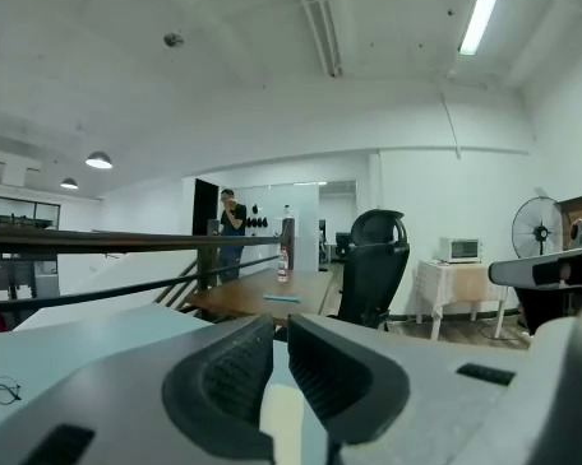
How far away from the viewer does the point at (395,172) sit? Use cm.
215.2
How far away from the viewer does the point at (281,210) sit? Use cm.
444.2
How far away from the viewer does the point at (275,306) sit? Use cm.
77.9
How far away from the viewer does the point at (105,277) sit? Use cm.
148.7
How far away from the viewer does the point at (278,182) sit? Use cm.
446.4
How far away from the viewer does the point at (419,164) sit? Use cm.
206.6
